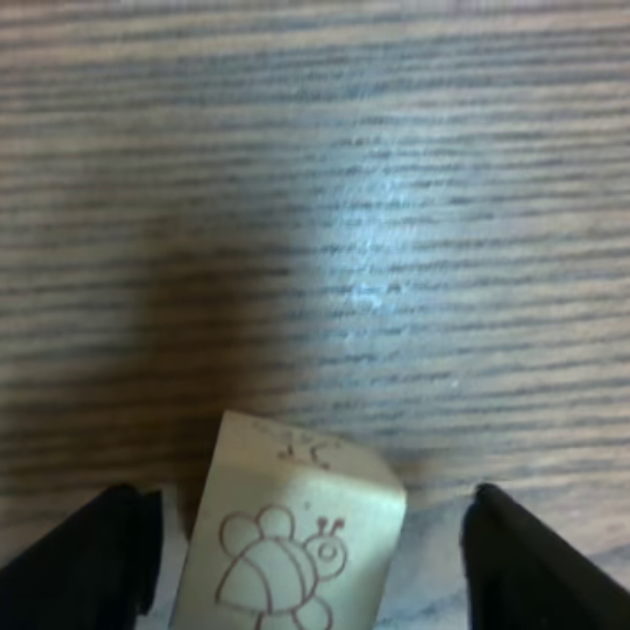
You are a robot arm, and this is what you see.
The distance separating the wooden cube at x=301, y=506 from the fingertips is 13 mm.
